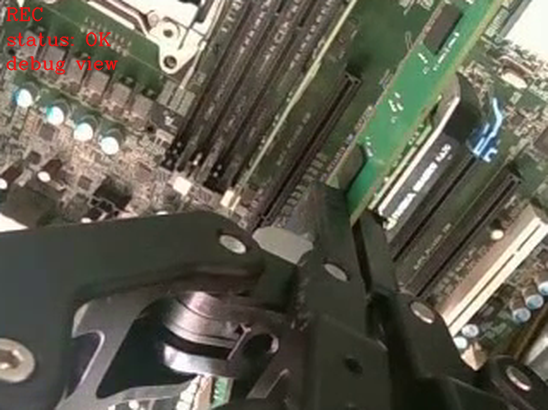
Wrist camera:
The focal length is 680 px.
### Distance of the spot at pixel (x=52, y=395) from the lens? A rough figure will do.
Roughly 3 inches.

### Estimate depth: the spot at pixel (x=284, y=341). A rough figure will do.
Roughly 4 inches.

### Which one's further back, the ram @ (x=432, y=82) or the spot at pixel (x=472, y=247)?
The spot at pixel (x=472, y=247).

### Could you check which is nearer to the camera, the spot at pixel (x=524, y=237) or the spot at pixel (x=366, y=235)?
The spot at pixel (x=366, y=235).

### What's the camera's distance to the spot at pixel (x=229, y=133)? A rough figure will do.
Roughly 12 inches.

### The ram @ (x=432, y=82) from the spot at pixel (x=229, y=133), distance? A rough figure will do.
Roughly 6 inches.

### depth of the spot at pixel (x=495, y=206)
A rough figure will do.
Roughly 11 inches.

